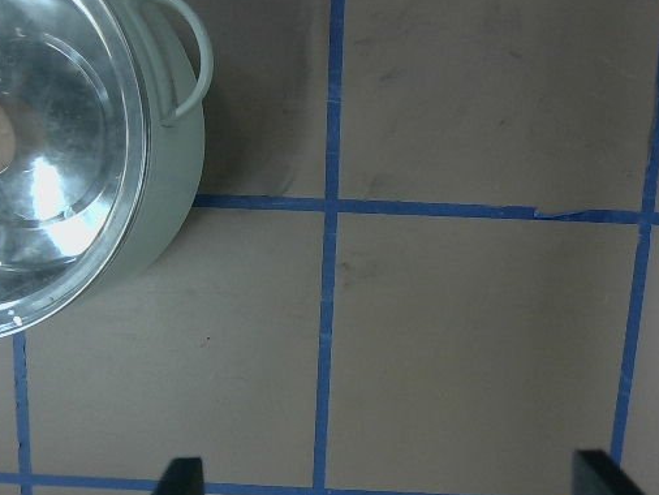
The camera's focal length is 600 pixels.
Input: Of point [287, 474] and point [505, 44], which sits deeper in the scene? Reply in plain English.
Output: When point [287, 474] and point [505, 44] are compared by camera distance, the farther is point [287, 474].
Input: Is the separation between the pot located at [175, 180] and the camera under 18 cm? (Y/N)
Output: N
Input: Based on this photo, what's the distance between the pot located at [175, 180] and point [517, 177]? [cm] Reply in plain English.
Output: Between the pot located at [175, 180] and point [517, 177], the distance is 24.7 cm.
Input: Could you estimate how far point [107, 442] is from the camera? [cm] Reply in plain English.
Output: Point [107, 442] has a depth from the camera of 49.9 cm.
